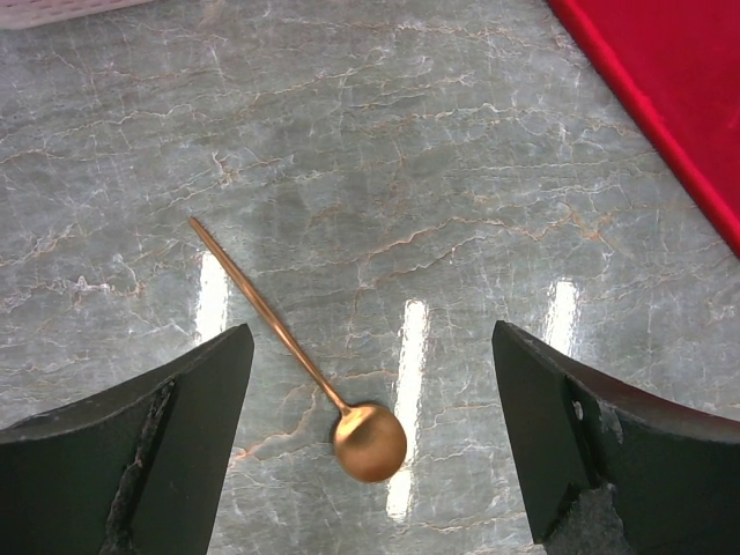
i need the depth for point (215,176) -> approximately 0.288 m
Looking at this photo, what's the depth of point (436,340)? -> approximately 0.327 m
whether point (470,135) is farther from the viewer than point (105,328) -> yes
